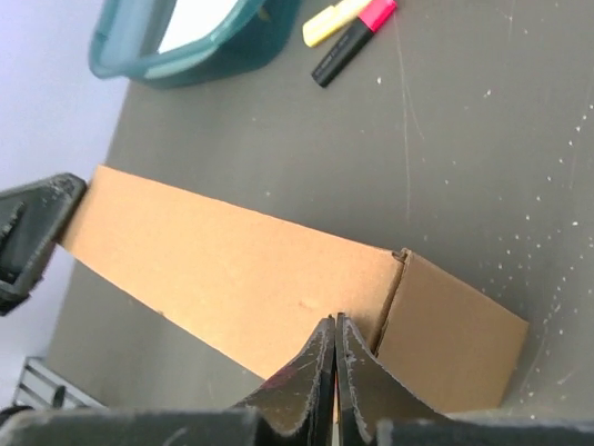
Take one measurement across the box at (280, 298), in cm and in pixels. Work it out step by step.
Actual size ≈ 30.5 cm
Edges: (64, 239), (515, 362)
Size in the image = sqrt((515 - 64)^2 + (362 - 239)^2) = 467 px
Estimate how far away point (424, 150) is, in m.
0.366
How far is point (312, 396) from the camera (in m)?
0.084
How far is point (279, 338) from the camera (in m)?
0.163
